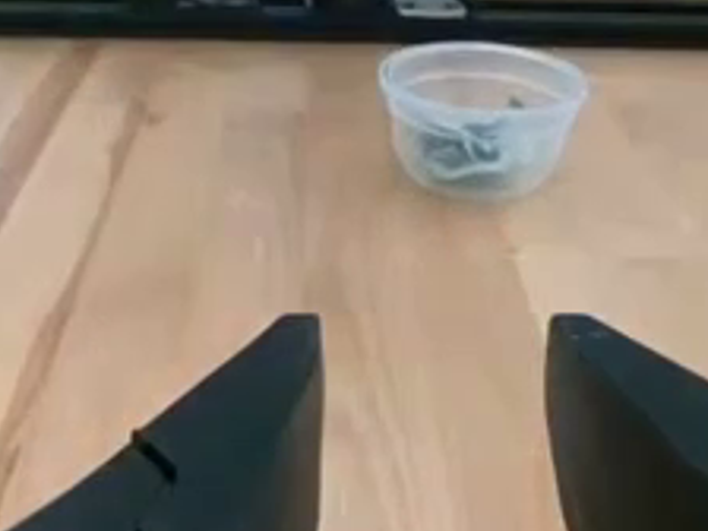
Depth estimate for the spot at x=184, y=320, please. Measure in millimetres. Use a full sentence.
The estimated depth of the spot at x=184, y=320 from the camera is 406 millimetres.
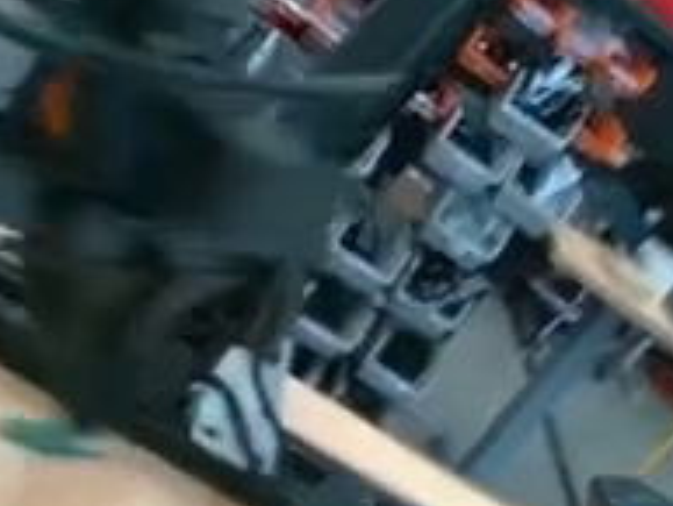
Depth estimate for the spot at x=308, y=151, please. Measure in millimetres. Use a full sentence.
The estimated depth of the spot at x=308, y=151 from the camera is 400 millimetres.
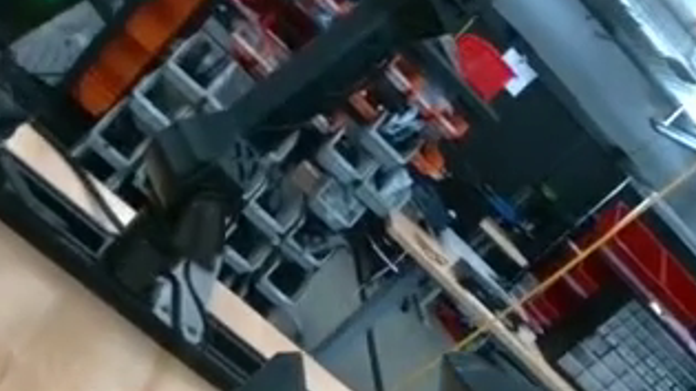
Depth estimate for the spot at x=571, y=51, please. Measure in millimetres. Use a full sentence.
The estimated depth of the spot at x=571, y=51 from the camera is 4631 millimetres.
